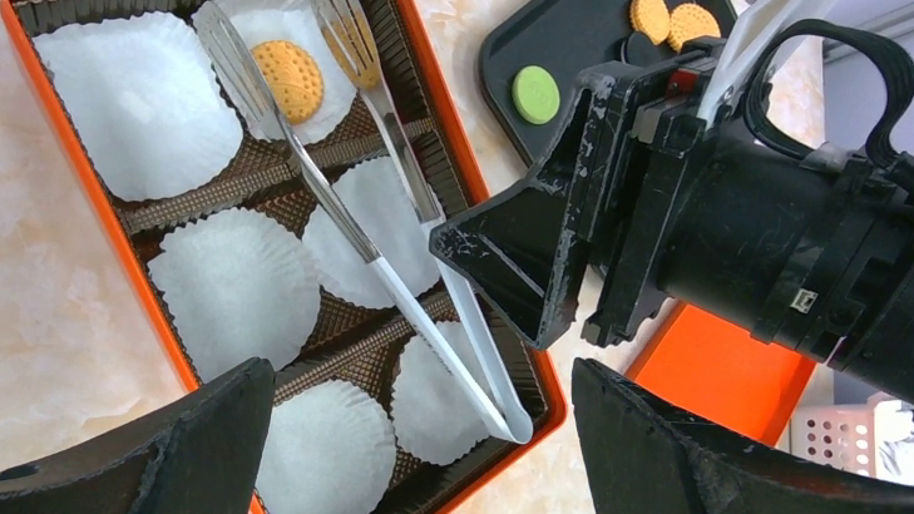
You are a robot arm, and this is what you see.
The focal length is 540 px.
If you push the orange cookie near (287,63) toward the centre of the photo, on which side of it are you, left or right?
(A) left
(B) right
(A) left
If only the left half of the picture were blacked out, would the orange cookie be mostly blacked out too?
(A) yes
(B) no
(A) yes
